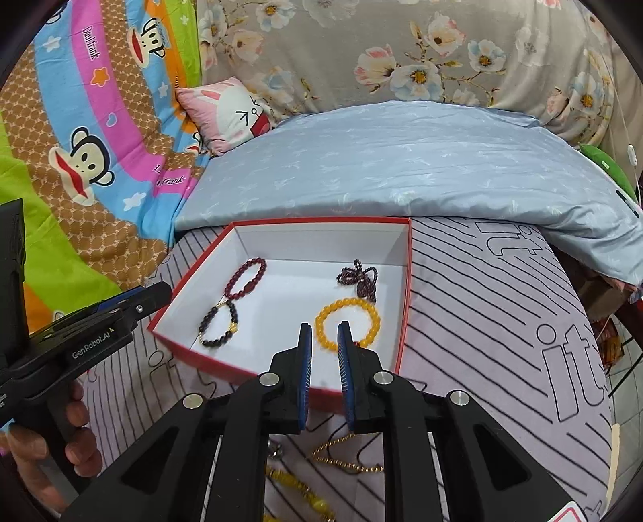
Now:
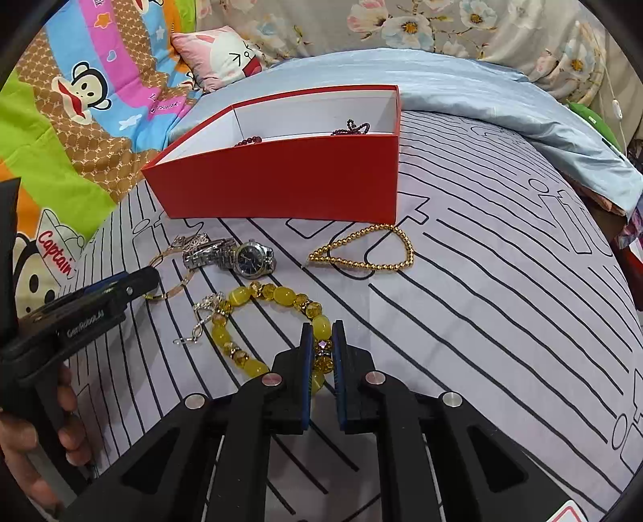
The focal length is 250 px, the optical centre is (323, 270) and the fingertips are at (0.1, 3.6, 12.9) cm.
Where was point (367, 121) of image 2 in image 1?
[375, 262]
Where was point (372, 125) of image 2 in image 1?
[380, 267]
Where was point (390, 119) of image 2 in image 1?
[400, 260]
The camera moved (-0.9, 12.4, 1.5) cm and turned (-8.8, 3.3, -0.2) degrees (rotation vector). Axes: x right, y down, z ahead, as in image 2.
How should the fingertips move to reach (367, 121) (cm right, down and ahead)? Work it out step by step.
Same point in image 1: (375, 262)
Lens distortion: too large to triangulate
Depth: about 26.2 cm
Right of the camera: about 5.5 cm
Down from the camera: about -18.2 cm
Offset = (right, down, depth) - fingertips = (5.5, -18.2, 26.2) - (0.1, 3.6, 12.9) = (5.4, -21.8, 13.3) cm
Would the fingertips close on that exact spot? no
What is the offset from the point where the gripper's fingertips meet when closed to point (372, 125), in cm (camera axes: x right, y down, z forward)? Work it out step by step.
Same point in image 1: (380, 267)
Lens distortion: too large to triangulate
Depth: about 26.6 cm
Right of the camera: about 6.1 cm
Down from the camera: about -17.8 cm
Offset = (right, down, depth) - fingertips = (6.1, -17.8, 26.6) - (0.1, 3.6, 12.9) = (6.0, -21.4, 13.7) cm
Would the fingertips close on that exact spot? no
